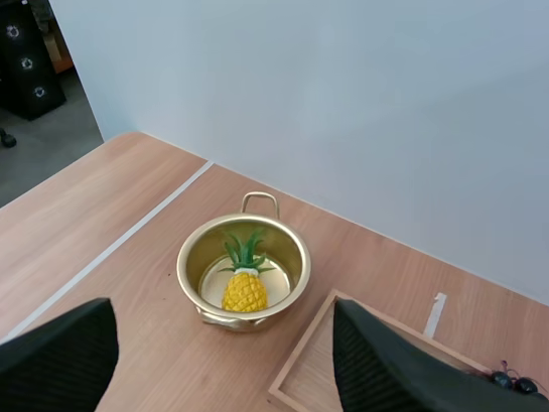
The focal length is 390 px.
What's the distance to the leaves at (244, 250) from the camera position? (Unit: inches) Roughly 20.9 in from the viewpoint.
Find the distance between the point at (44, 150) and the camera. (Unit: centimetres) Around 199.1 cm.
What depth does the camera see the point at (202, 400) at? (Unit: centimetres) Maybe 43.7 cm.
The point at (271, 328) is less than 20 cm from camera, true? Nope.
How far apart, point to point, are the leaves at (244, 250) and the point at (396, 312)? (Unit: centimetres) About 22.0 cm.
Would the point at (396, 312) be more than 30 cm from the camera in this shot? Yep.
